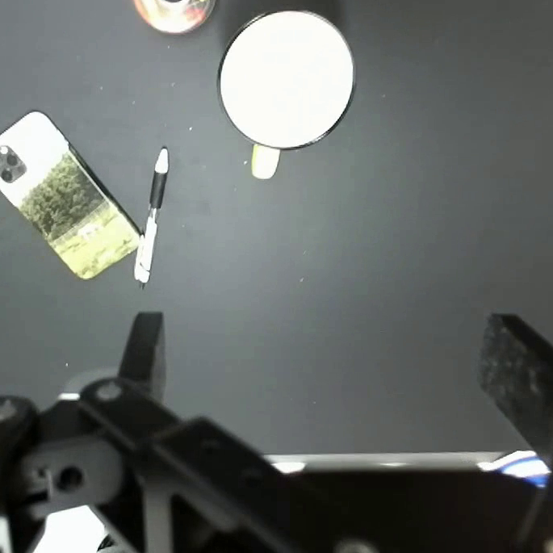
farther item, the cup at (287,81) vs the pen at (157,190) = pen
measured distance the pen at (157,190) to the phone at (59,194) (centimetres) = 8.7
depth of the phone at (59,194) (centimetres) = 52.9
